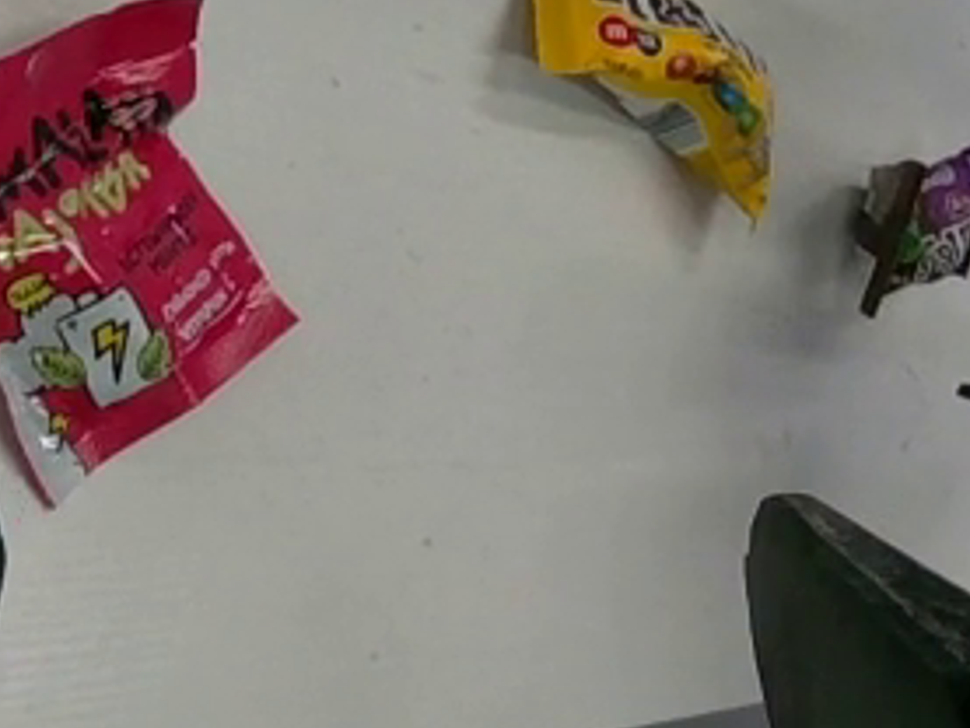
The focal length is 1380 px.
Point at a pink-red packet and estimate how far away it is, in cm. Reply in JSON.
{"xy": [57, 218], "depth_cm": 31.1}
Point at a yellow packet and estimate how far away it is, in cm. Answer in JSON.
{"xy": [618, 26], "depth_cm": 42.9}
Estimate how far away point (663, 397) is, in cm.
49.8
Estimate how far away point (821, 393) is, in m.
0.575
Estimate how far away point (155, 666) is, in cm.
35.3
